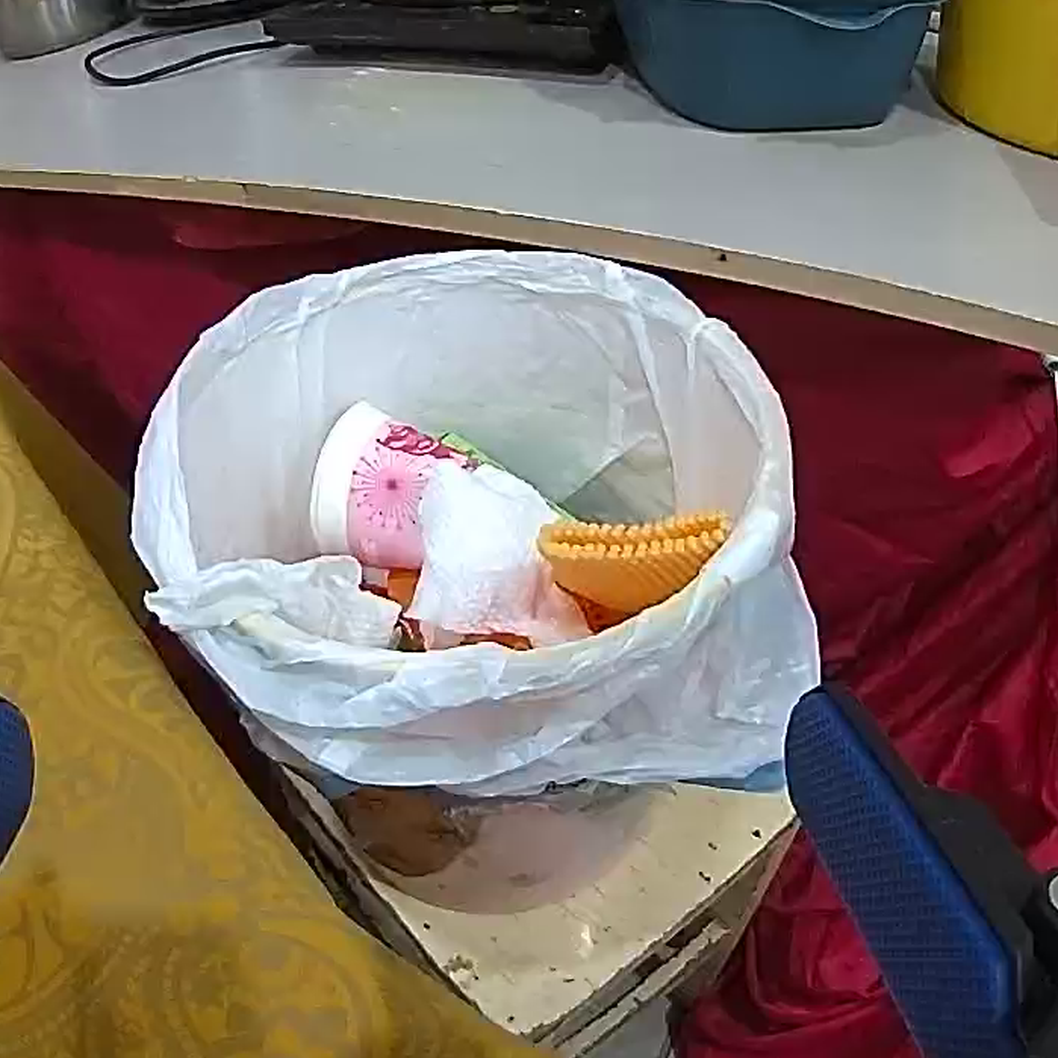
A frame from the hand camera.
1. Where along the depth axis is the white plastic bag at (241, 423), counting from the camera (meters)? Return JSON.
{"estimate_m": 0.41}
2. Measured side to side, is the white plastic bag at (241, 423) larger than 0.094 meters? Return JSON.
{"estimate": true}
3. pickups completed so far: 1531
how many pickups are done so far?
1531 pickups
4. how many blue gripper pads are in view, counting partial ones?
two
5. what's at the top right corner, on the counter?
a yellow container
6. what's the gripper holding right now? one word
nothing
